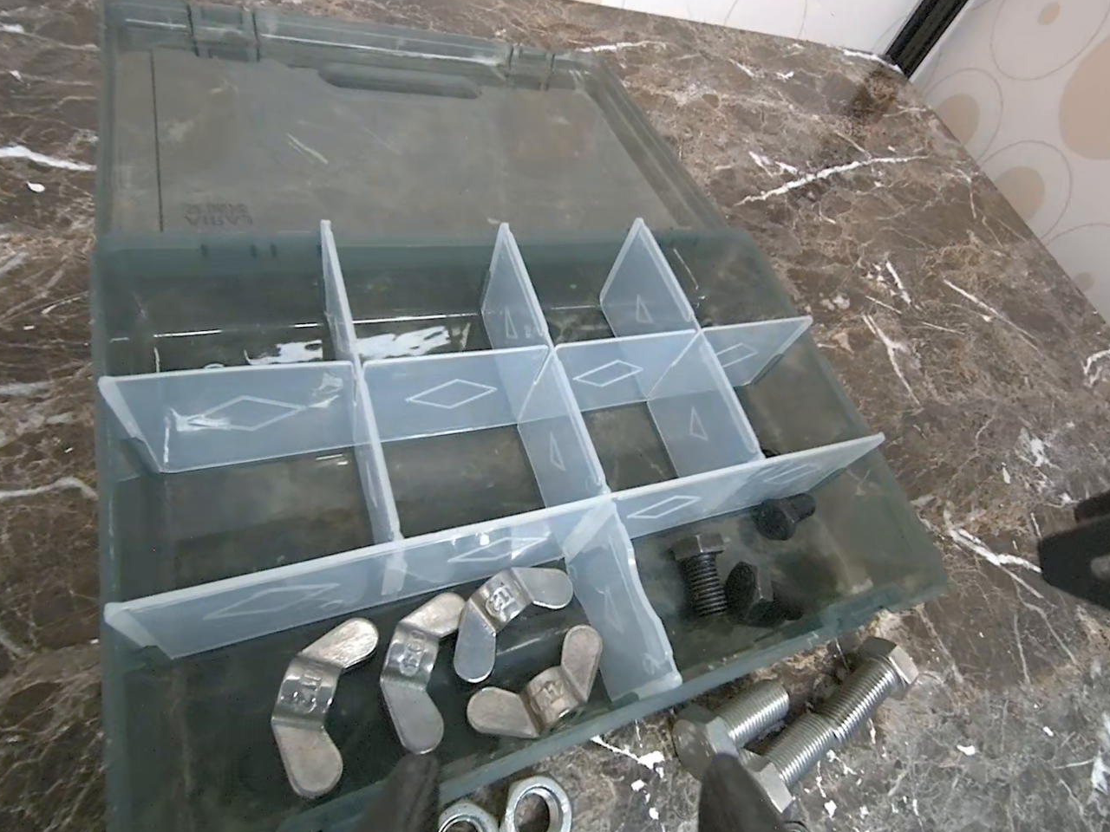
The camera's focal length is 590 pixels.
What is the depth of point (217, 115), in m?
0.309
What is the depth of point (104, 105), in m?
0.281
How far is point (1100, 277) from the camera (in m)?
0.574
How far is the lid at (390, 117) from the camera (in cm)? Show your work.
True size: about 31.1 cm
Opposite edges: (104, 113), (645, 121)
Size in pixels = sqrt((645 - 104)^2 + (121 - 113)^2) = 541 px
Depth = focal length * true size / size in pixels = 590 * 31.1 / 541 = 33.9 cm
